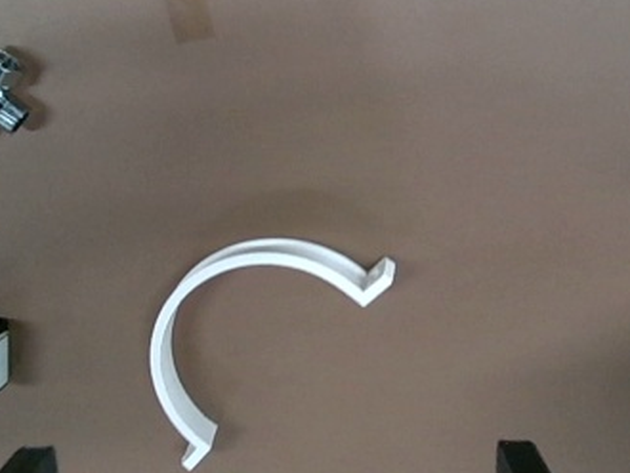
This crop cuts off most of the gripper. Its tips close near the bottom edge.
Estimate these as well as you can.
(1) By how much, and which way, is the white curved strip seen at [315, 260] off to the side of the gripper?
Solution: Right: 2 millimetres
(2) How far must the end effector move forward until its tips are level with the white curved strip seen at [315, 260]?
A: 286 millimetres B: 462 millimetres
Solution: A
